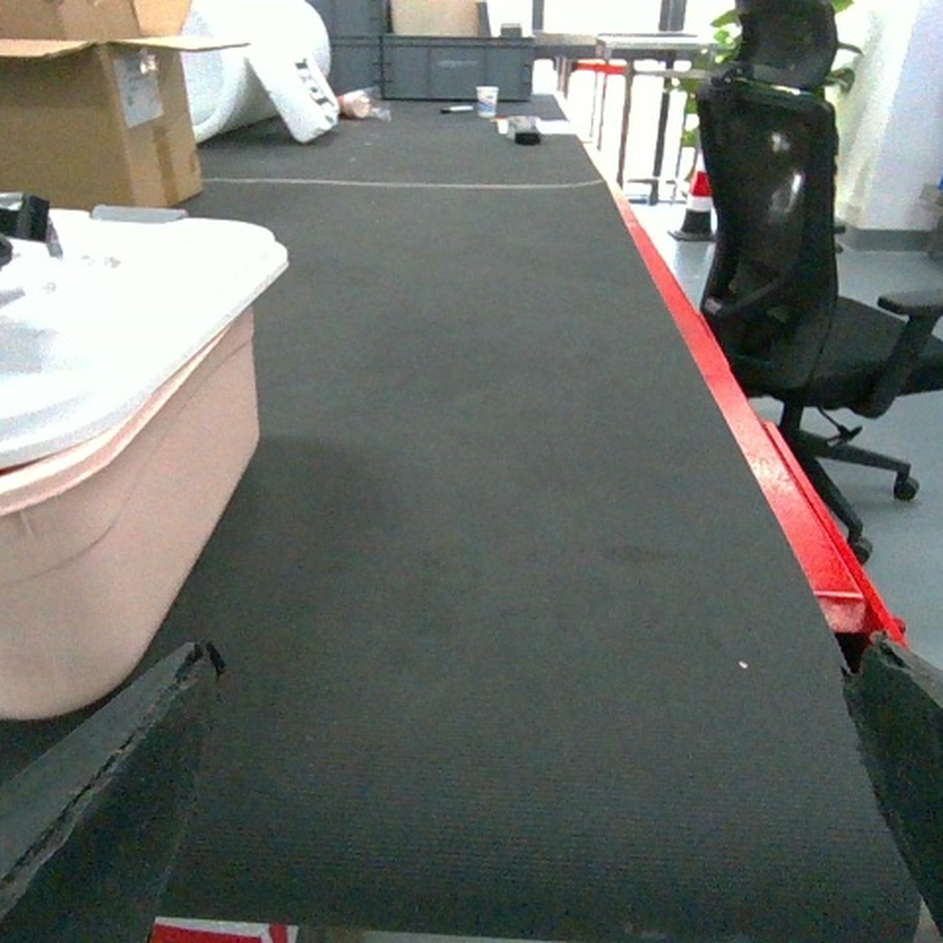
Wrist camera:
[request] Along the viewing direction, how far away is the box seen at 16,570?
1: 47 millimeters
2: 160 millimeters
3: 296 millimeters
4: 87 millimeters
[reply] 3
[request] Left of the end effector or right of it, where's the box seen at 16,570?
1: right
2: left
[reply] 2
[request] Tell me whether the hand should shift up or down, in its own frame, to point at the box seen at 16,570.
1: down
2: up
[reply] 1
